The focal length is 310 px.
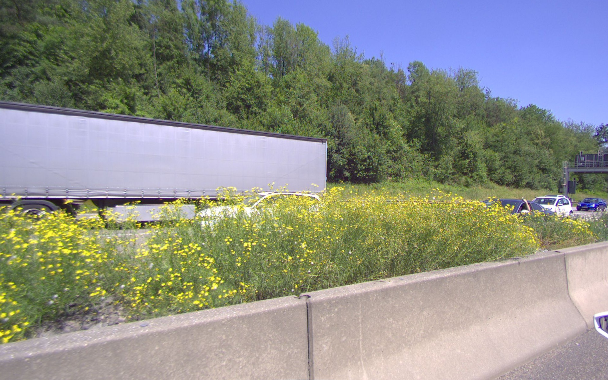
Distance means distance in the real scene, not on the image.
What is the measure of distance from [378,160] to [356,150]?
3276 mm

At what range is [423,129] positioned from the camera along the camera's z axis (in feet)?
171

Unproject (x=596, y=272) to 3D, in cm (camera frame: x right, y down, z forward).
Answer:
(388, 103, 417)

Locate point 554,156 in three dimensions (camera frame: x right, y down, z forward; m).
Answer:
(59.96, -8.33, 75.44)

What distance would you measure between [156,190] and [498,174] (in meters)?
63.4

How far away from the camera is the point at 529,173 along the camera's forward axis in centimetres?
6085

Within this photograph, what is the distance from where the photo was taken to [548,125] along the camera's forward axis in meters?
77.1

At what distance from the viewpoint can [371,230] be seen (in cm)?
273

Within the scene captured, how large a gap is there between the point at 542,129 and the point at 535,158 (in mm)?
13110

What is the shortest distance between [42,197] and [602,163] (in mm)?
76899

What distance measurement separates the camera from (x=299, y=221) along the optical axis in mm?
2547

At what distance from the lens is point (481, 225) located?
3.29 m

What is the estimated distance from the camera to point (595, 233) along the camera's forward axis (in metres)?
5.89

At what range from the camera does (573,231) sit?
5340 mm

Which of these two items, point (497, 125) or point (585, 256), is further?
point (497, 125)

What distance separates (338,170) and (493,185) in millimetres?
46995

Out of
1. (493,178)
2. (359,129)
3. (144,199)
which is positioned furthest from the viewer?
(493,178)

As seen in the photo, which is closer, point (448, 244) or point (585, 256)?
point (448, 244)

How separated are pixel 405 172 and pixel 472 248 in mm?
46360

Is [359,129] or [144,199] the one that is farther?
[359,129]

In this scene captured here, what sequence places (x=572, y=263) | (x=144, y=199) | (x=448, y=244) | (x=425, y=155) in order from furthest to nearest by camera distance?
(x=425, y=155)
(x=144, y=199)
(x=572, y=263)
(x=448, y=244)

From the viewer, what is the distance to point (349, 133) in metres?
35.5

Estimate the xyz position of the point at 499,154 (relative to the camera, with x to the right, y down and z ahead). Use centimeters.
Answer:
(3651, -693, 5881)
